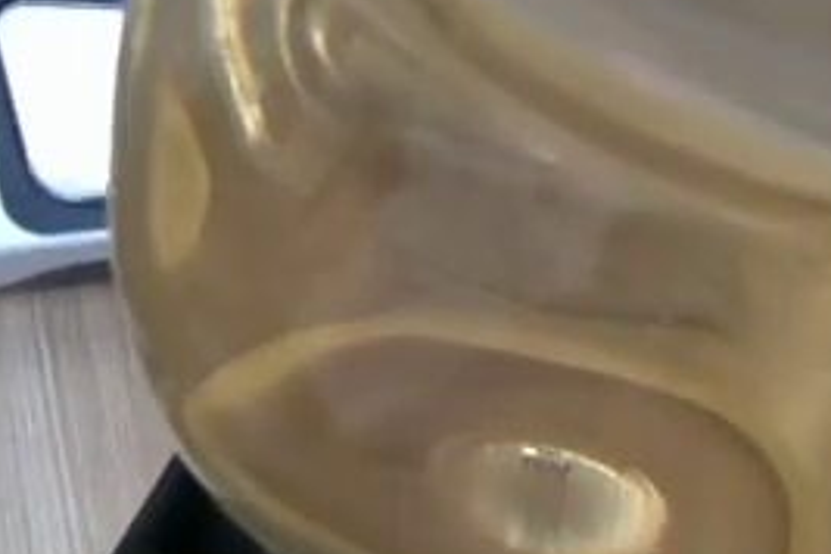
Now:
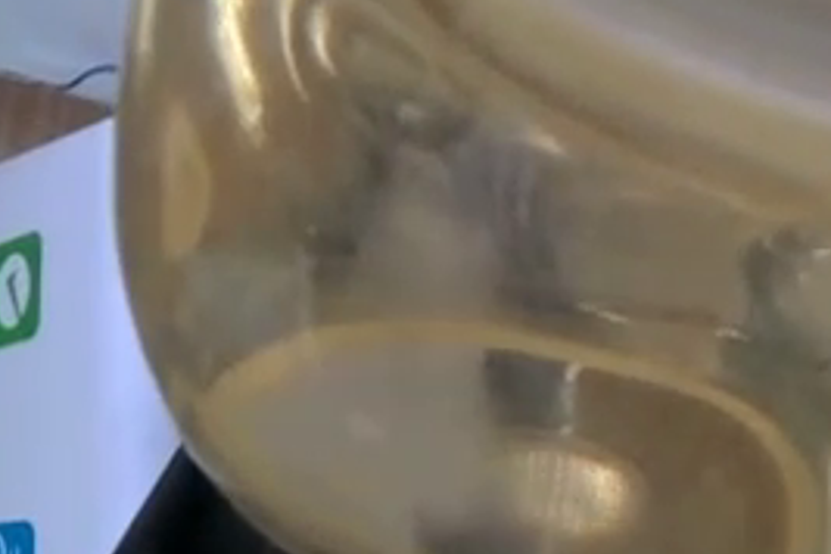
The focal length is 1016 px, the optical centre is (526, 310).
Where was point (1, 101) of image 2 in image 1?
out of view
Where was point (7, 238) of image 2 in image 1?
out of view
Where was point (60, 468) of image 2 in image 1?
out of view
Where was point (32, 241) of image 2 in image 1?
out of view
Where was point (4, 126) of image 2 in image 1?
out of view
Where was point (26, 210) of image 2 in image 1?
out of view
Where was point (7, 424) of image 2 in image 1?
out of view
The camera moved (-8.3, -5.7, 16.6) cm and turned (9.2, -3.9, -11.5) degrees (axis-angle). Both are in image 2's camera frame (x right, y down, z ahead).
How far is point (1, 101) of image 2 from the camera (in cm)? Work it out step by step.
Same point in image 1: out of view, so can't triangulate
Depth by eye ≈ 19.0 cm
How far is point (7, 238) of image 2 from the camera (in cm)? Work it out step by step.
Same point in image 1: out of view, so can't triangulate
Depth by eye ≈ 16.5 cm
